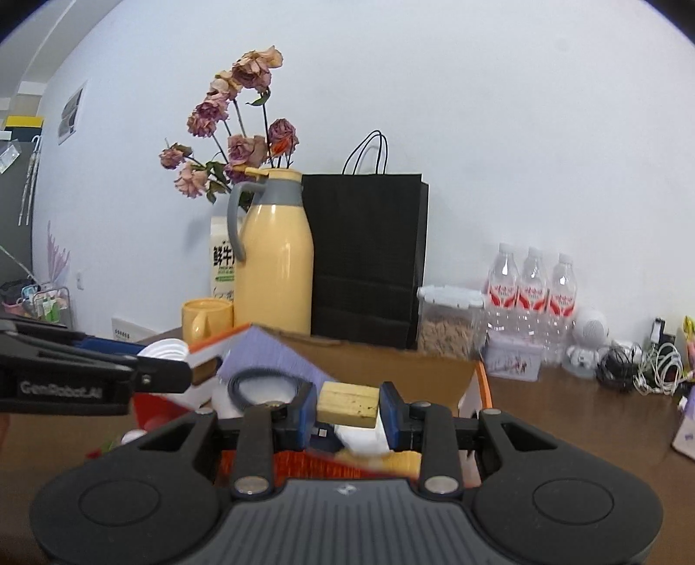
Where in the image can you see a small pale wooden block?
(348, 404)

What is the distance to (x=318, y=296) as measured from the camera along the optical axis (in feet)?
2.096

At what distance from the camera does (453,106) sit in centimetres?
56.2

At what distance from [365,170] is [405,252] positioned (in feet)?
0.791

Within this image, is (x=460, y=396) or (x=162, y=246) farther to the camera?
(x=162, y=246)

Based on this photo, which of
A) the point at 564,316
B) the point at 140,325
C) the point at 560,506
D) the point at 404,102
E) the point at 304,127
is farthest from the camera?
the point at 140,325

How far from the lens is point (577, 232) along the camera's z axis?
1.728 ft

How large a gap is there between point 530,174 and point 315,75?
0.560 m

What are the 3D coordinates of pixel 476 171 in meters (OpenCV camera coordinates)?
(0.263, -0.291, 0.580)

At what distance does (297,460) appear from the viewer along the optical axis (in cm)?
20.4

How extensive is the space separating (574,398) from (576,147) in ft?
1.648

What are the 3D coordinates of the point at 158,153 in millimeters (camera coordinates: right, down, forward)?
(-657, -554, 877)

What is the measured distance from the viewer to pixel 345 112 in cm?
64.5

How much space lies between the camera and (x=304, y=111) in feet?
2.221

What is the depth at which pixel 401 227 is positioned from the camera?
547 mm

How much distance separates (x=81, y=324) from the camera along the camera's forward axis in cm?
129.9

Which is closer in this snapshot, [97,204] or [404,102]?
[404,102]

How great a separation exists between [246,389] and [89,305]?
147.9 cm
